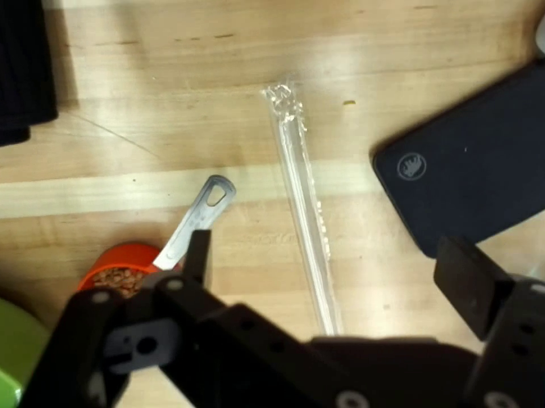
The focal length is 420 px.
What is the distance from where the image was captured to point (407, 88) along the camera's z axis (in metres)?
0.269

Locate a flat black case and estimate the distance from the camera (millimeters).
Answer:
(489, 169), 278 millimeters

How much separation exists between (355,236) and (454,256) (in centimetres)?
15.8

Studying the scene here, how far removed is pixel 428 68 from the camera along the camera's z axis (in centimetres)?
26.6

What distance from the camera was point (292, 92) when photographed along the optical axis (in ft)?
0.873

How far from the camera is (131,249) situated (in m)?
0.292

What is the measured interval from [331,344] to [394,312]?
26.1 centimetres

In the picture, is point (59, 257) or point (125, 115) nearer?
point (125, 115)

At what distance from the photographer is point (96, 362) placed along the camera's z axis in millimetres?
84

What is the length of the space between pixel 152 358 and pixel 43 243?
23.0 cm

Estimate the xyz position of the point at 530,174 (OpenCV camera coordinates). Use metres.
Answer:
(0.167, -0.019, 0.280)

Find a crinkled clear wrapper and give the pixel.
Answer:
(284, 105)

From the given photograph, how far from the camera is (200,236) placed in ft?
0.480

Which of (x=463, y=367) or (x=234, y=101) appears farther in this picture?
(x=234, y=101)

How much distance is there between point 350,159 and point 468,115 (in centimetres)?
7.6

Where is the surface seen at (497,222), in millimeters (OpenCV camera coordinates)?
(151, 12, 290)

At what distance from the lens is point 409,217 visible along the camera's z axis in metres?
0.290

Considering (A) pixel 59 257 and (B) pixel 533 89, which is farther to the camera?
(A) pixel 59 257

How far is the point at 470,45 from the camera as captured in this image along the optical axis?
0.261 m
